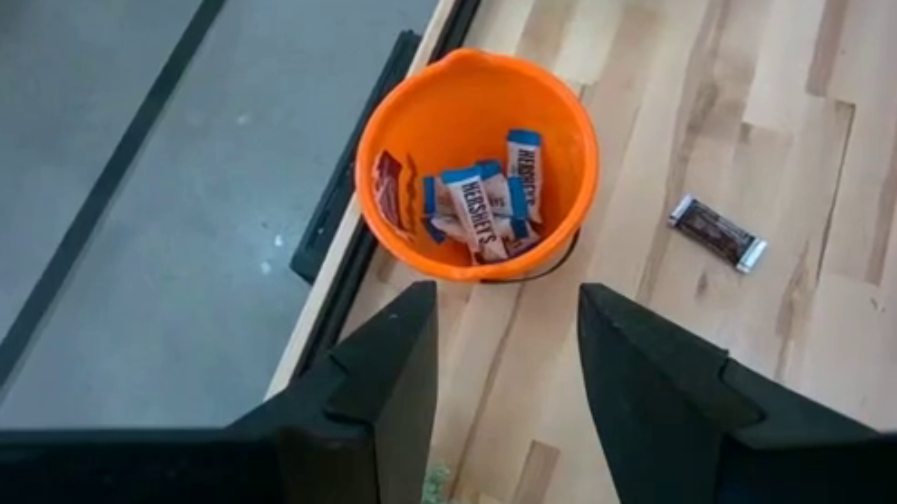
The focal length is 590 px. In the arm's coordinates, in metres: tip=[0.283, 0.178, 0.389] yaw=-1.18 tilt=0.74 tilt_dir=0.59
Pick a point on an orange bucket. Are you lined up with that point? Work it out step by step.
Orange bucket: pixel (479, 165)
Going straight down, the gripper lands at: (559, 406)
Error right in the image ~ -0.051 m
Error up in the image ~ 0.183 m
Image right, in the arm's axes = (cos(yaw), sin(yaw)) = (cos(-1.18), sin(-1.18)) = (0.381, -0.925)
Image up, in the arm's axes = (-sin(yaw), cos(yaw)) = (0.925, 0.381)
Move = error right * image right + error up * image up = -0.051 * (0.381, -0.925) + 0.183 * (0.925, 0.381) = (0.150, 0.117) m
Goal = tip + move = (0.283, 0.178) + (0.150, 0.117) = (0.433, 0.295) m
Length of the move = sqrt(0.150**2 + 0.117**2) = 0.190 m
Lined up (within 0.02 m)? 0.190 >= 0.02, so no
